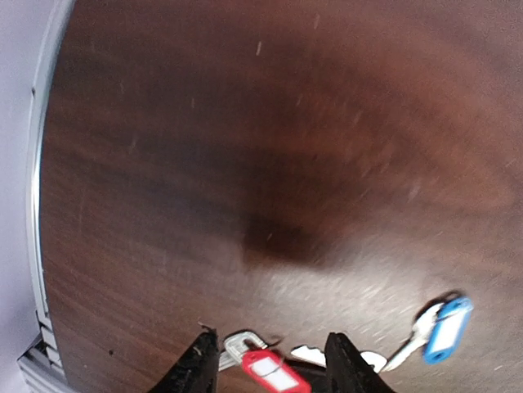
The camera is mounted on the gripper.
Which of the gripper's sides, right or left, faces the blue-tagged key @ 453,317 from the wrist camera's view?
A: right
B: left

A

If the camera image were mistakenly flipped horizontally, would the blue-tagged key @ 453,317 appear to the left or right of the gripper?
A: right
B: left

B

